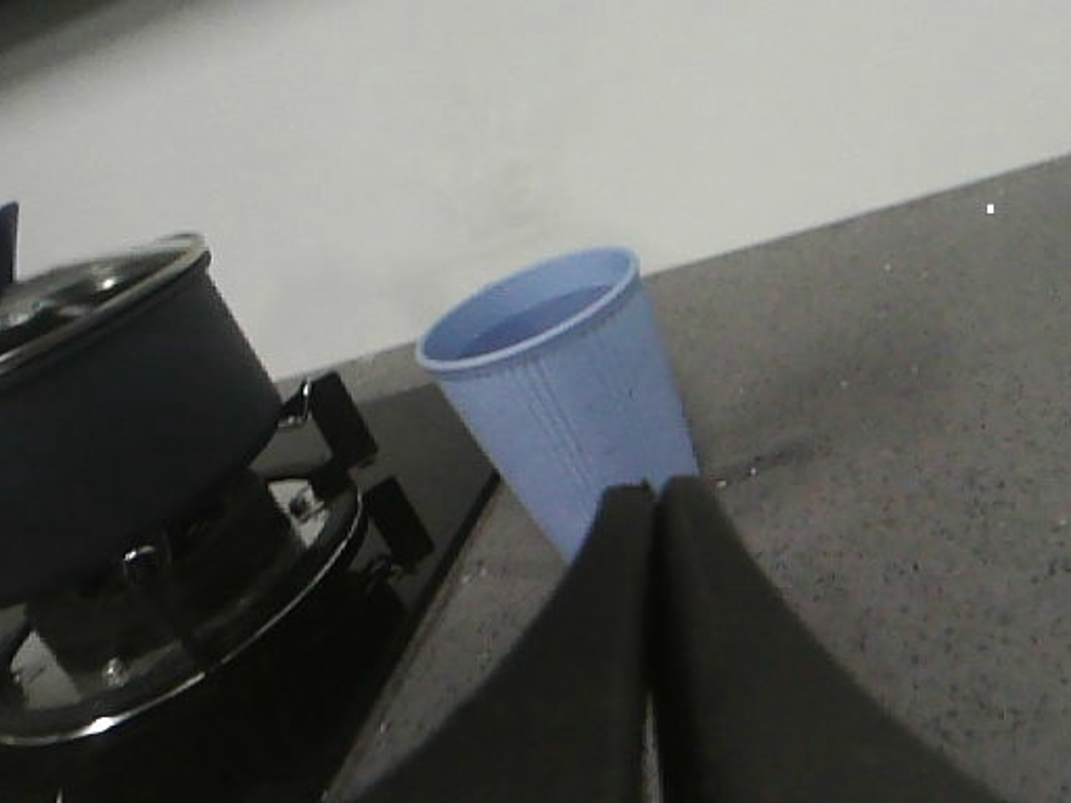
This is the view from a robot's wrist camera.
Confirm or deny: the light blue ribbed cup @ 565,398 is wider than 14 centimeters.
A. No
B. Yes
Answer:
A
What depth would a depth sensor at the camera report for the light blue ribbed cup @ 565,398?
A. 32 centimeters
B. 15 centimeters
Answer:
A
